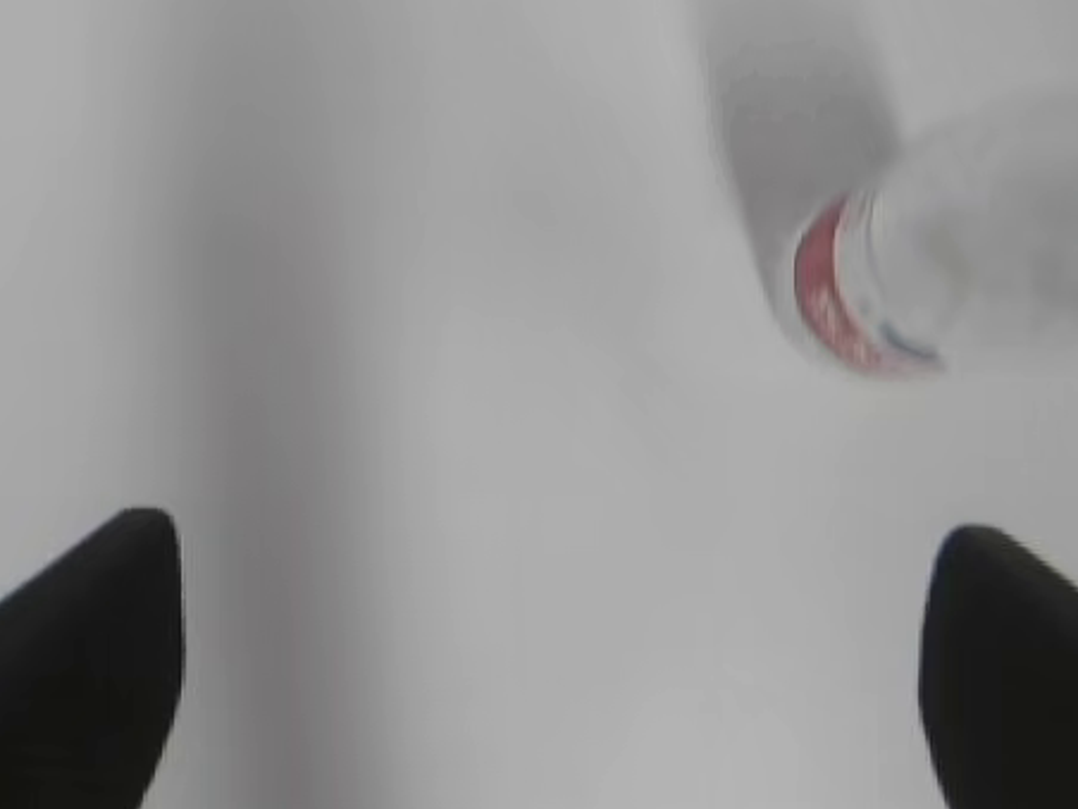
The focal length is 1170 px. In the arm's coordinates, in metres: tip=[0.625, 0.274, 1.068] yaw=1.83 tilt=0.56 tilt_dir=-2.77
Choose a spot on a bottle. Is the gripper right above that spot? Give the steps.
Bottle: pixel (1021, 227)
Where the gripper would land: (615, 515)
Error right in the image ≈ 0.091 m
Error up in the image ≈ 0.065 m
Image right, in the arm's axes = (cos(yaw), sin(yaw)) = (cos(1.83), sin(1.83)) = (-0.256, 0.967)
Image up, in the arm's axes = (-sin(yaw), cos(yaw)) = (-0.967, -0.256)
Move = error right × image right + error up × image up = 0.091 × (-0.256, 0.967) + 0.065 × (-0.967, -0.256) = (-0.086, 0.071) m
Target = tip + move = (0.625, 0.274) + (-0.086, 0.071) = (0.539, 0.345) m
Length of the move = √((-0.086)² + 0.071²) = 0.112 m
Lined up (within 0.02 m)? 0.112 ≥ 0.02, so no
